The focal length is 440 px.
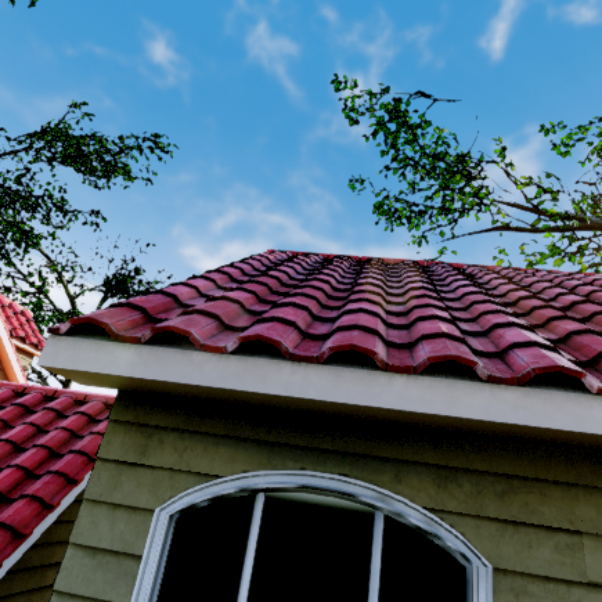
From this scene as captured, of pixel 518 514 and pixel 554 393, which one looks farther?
pixel 518 514

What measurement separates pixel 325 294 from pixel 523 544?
8.22 ft

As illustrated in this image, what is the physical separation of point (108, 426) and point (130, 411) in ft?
0.57

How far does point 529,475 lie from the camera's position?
8.56 ft

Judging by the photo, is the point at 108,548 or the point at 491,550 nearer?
the point at 491,550

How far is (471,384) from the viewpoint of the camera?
2.41 meters

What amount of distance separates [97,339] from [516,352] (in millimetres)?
2596

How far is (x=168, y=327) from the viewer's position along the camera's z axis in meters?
2.71

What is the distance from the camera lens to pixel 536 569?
2412 millimetres

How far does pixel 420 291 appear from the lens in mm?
4355

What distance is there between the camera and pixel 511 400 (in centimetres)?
235

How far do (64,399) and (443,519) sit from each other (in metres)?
6.70

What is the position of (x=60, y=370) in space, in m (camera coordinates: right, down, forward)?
(-1.51, 0.44, 2.84)

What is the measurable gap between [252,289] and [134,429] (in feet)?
4.96

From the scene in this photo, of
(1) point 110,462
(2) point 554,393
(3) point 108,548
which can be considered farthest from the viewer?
(1) point 110,462

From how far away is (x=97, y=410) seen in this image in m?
7.12

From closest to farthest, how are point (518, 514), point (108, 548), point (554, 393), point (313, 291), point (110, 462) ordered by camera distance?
point (554, 393), point (518, 514), point (108, 548), point (110, 462), point (313, 291)

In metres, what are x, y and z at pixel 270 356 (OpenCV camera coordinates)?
(-0.18, 0.33, 2.68)

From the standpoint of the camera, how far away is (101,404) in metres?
7.28

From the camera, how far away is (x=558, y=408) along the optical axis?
230cm

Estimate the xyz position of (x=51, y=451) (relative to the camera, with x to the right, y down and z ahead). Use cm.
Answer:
(-339, 206, 618)

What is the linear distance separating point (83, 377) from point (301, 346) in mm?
1444

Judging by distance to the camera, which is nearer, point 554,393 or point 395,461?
point 554,393
